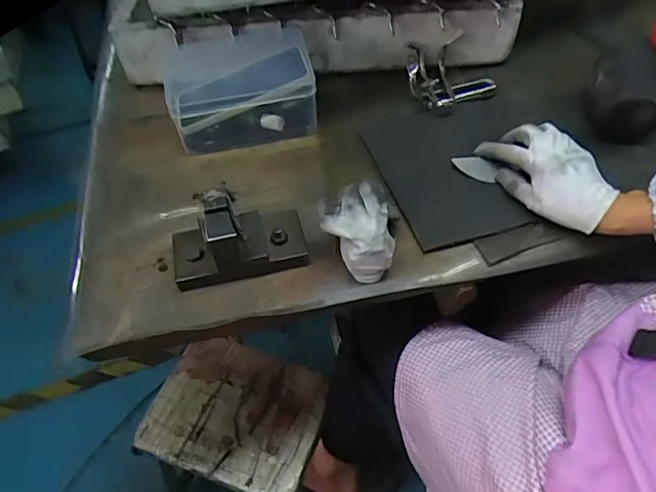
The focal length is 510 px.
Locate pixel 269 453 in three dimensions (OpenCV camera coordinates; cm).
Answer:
(-9.1, 32.2, 79.4)

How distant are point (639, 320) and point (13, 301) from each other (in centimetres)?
150.2

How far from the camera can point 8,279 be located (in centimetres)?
140.3

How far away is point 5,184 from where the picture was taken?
1699mm

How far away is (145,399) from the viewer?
1271 millimetres

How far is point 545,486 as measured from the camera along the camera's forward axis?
416 mm

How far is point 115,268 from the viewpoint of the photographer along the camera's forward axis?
1.748 ft

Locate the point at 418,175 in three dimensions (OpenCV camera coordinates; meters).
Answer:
(0.123, -0.096, 0.696)

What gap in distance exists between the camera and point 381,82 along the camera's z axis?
728 millimetres

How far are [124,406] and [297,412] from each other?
0.63 meters

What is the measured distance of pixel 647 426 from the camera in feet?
1.21

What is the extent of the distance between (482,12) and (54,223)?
4.100ft

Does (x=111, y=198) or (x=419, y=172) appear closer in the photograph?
(x=111, y=198)

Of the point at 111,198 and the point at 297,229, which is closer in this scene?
the point at 297,229

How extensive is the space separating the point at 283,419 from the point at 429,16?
63.7 cm

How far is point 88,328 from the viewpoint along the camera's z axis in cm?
47.8

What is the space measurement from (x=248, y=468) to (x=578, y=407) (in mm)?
531

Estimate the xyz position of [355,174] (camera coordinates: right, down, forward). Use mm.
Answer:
(32, -83, 594)

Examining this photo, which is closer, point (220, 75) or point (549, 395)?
point (549, 395)

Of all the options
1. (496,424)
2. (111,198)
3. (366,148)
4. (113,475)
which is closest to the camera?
(496,424)

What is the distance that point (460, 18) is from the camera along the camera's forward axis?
0.67m

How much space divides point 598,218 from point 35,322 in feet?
4.78

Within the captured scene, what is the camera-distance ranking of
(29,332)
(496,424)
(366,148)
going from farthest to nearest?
1. (29,332)
2. (366,148)
3. (496,424)
